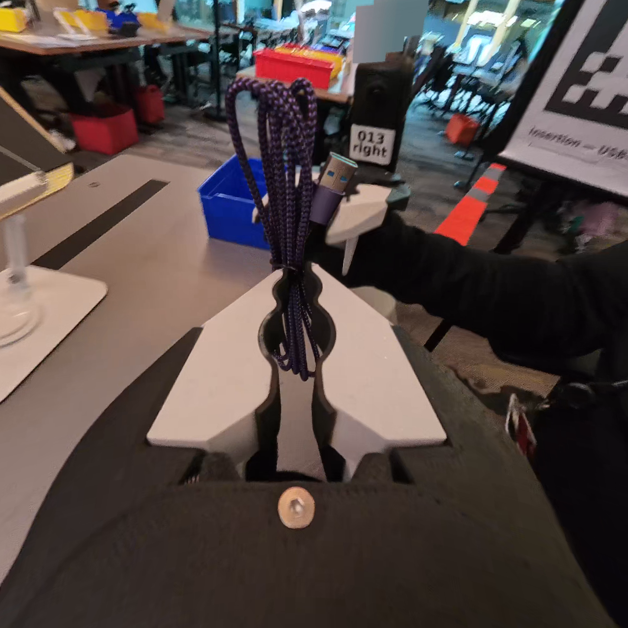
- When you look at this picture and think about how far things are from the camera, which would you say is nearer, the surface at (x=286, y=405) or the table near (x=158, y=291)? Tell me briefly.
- It's the surface at (x=286, y=405).
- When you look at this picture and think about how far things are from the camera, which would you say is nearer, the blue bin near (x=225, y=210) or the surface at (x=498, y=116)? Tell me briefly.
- It's the blue bin near (x=225, y=210).
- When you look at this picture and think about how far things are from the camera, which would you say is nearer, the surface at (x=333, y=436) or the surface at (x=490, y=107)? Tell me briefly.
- It's the surface at (x=333, y=436).
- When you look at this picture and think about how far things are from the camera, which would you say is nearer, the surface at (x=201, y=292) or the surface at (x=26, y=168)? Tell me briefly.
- It's the surface at (x=26, y=168).
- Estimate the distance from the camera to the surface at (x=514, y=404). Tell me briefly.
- It's 0.396m away.
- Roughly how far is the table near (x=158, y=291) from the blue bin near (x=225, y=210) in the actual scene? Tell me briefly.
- Best guess: 0.191m.
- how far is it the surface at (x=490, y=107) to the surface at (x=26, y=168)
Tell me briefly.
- Estimated: 5.747m.
